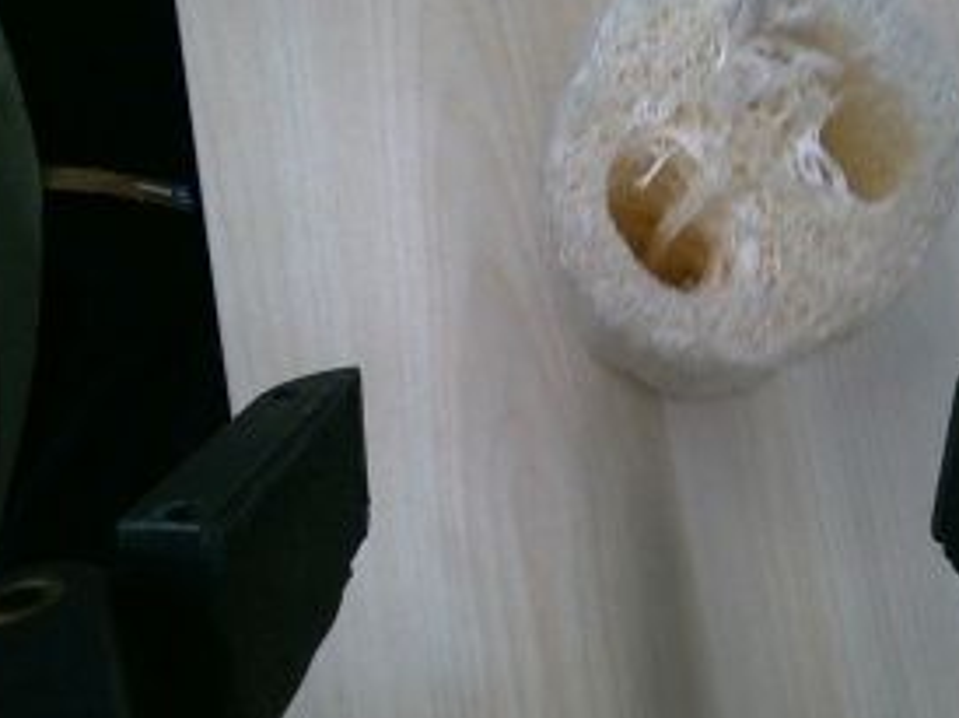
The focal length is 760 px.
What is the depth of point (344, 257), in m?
0.19
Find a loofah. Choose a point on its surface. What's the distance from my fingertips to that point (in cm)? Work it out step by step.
Where the fingertips would meet: pixel (635, 412), depth ≈ 11.2 cm
Loofah: pixel (754, 159), depth ≈ 10.1 cm
Forward = object depth - fingertip depth = 10.1 - 11.2 = -1.1 cm
Right of the fingertips ≈ 1.5 cm
Down from the fingertips ≈ -3.4 cm
Total distance = √(forward² + right² + down²) = √((-1.1)² + 1.5² + (-3.4)²) = 3.9 cm
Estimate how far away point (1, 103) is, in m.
0.29
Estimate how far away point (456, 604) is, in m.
0.18
